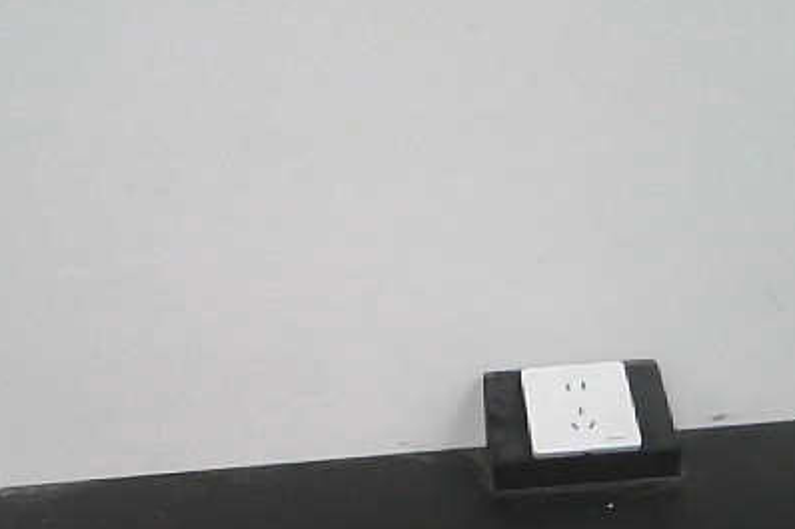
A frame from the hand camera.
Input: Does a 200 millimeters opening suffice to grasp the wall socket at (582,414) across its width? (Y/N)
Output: Y
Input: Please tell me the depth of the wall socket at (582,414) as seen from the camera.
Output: 0.781 meters
